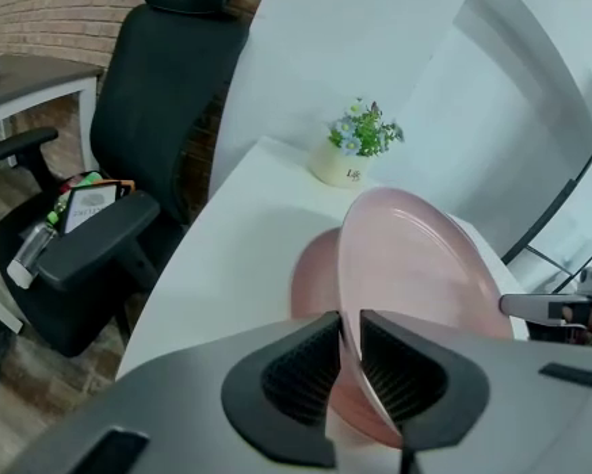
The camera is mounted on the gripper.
Ranking the flower pot at pixel (348, 148) and point (282, 169) by depth, the farther comes out as point (282, 169).
Looking at point (496, 316) and point (476, 53), the one further back is point (476, 53).
The z-distance from the camera to point (209, 253) is 21 cm.
